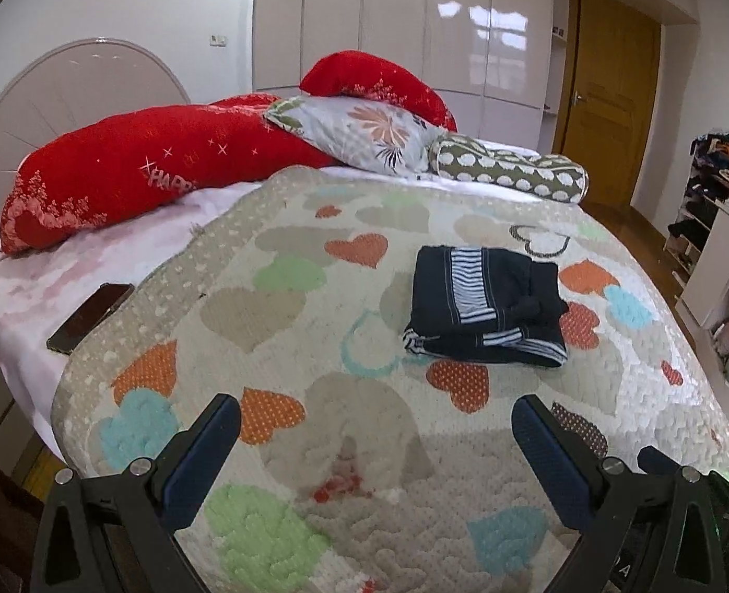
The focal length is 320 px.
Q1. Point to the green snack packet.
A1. There isn't a green snack packet in this view.

Q2. What's the as-the-crow-flies distance from the heart-patterned quilt near (286, 317) to point (172, 334)? [m] Use a full sentence.
A2. In the real scene, the heart-patterned quilt near (286, 317) and point (172, 334) are separated by 0.136 metres, point to point.

Q3. From this vantage point, how far off is the dark navy pants? [m] Use a full sentence.
A3. The picture puts the dark navy pants at a depth of 0.270 metres.

Q4. Which one's further back, point (216, 64) or point (160, 345)? Use a full sentence.
A4. In terms of distance to the camera, between point (216, 64) and point (160, 345) the larger belongs to point (216, 64).

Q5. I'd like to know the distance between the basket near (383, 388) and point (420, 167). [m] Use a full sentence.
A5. I'd need a view that shows the basket, and this one doesn't.

Q6. Compute the depth of point (351, 184) in camera coordinates. [m] Tell me briefly.
A6. Point (351, 184) appears at a camera distance of 0.667 metres.

Q7. how far away is the floral pillow near (363, 134) from the camera in this shot
[m] Use a full sentence.
A7. The floral pillow near (363, 134) is at a depth of 0.703 metres.

Q8. I'd like to know which is nearer the camera: point (461, 137) or the wooden door. Use a full sentence.
A8. Between point (461, 137) and the wooden door, the one more in the foreground is point (461, 137).

